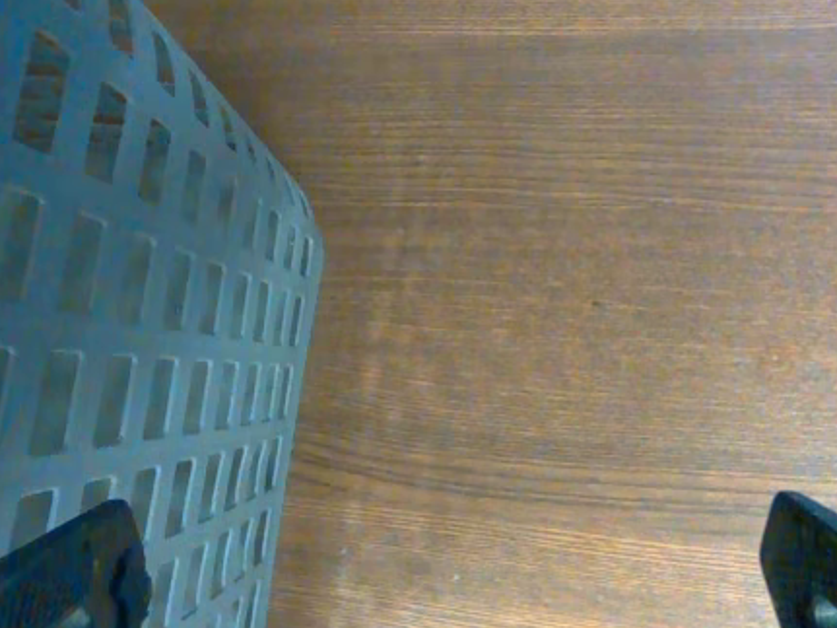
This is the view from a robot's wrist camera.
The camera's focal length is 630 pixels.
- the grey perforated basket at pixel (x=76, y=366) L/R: Left.
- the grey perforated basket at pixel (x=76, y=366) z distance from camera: 6.6 inches.
